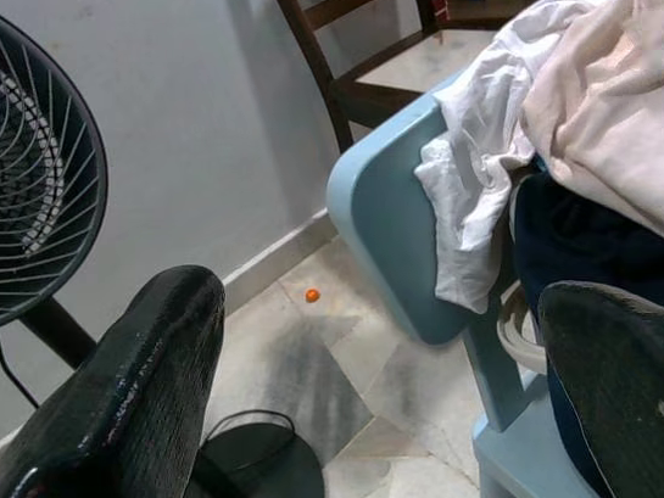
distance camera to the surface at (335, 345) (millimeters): 1077
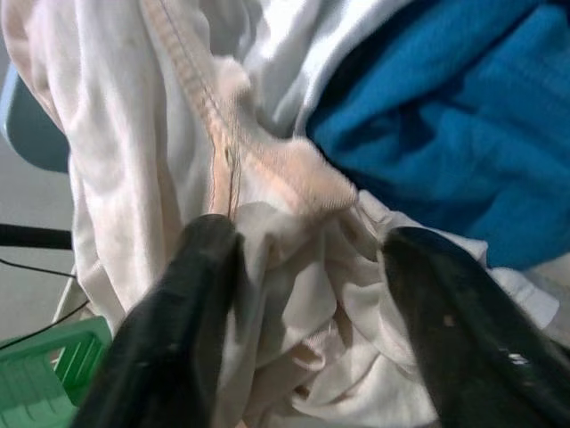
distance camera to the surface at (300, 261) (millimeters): 105
